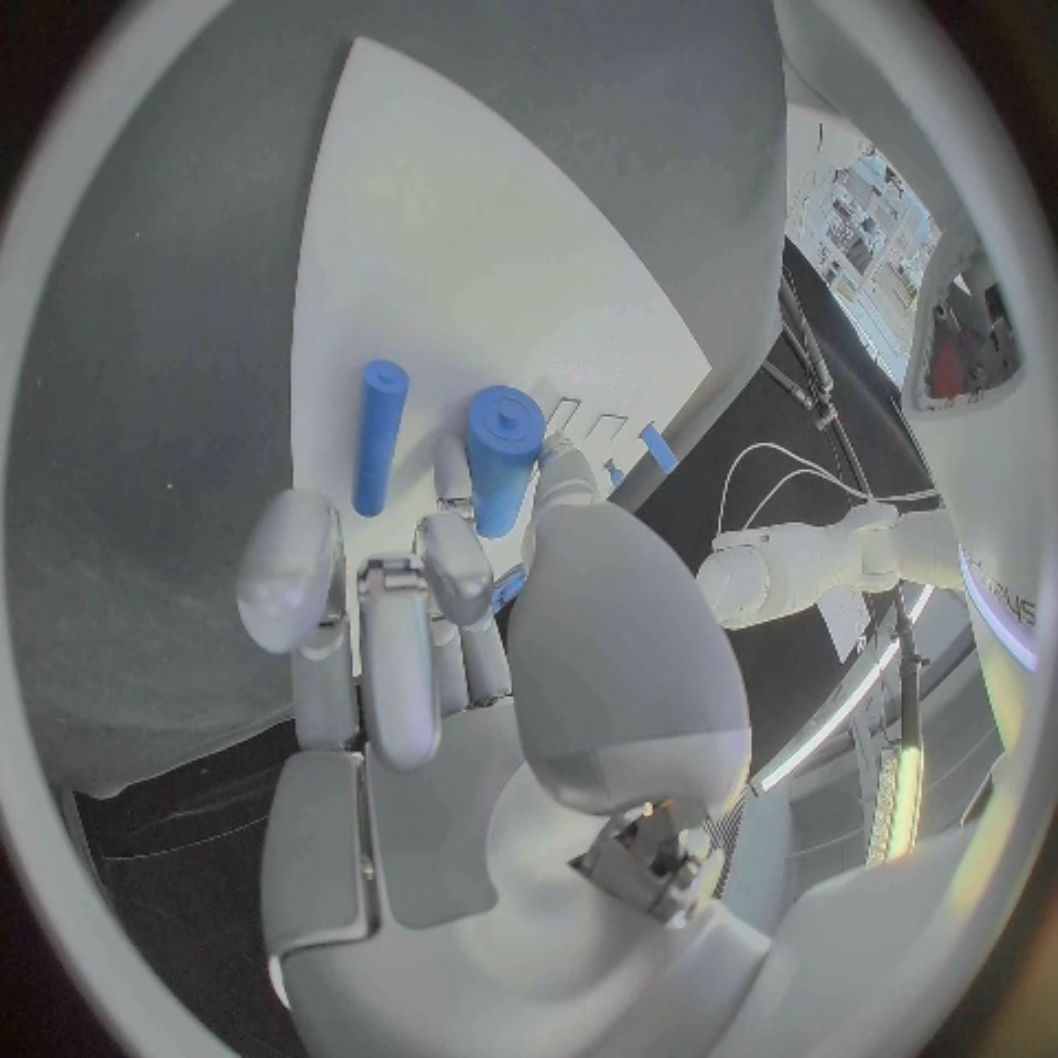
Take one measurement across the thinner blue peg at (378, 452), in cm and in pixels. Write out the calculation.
Real size ≈ 4.8 cm
Endpoints: (371, 517), (388, 361)
Apparent size = √((388 - 371)² + (517 - 361)²) = 157 px
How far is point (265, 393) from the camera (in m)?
0.065
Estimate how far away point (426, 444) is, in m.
0.121
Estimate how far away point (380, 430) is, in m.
0.083
